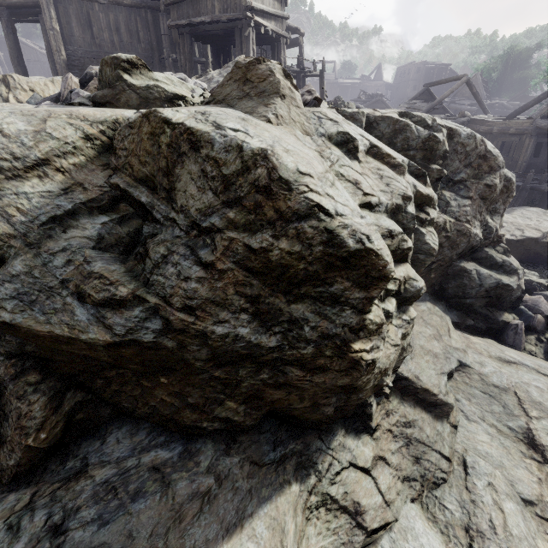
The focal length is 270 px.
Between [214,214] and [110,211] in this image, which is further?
[110,211]

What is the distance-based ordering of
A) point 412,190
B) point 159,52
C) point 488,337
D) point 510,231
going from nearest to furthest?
point 412,190 < point 488,337 < point 510,231 < point 159,52

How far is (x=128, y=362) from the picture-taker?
2705 mm

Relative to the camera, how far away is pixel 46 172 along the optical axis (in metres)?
2.62

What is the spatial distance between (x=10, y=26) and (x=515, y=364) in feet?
95.1

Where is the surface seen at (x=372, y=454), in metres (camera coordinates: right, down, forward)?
(1.54, 2.84, 4.32)

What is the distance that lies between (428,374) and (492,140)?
21591 millimetres

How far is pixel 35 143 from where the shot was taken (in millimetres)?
2611

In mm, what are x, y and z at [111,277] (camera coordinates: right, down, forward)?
(-1448, 34, 2445)

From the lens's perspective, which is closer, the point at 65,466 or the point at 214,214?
the point at 214,214

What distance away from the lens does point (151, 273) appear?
2512 millimetres

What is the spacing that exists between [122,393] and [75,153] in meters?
2.65

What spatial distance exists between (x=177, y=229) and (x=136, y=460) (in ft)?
8.70

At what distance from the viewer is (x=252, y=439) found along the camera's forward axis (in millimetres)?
3617

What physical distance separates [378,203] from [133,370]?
11.9 feet

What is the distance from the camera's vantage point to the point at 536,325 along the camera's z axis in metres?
8.44

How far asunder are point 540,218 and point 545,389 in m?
12.0

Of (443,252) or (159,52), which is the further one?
(159,52)

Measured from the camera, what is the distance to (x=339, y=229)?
2432 millimetres

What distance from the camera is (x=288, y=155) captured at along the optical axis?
97.2 inches

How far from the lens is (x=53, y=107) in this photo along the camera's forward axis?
370cm

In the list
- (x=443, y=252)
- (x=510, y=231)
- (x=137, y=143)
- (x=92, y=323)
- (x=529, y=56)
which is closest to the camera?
(x=92, y=323)

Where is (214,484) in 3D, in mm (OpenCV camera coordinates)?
(-687, 2427, 3164)
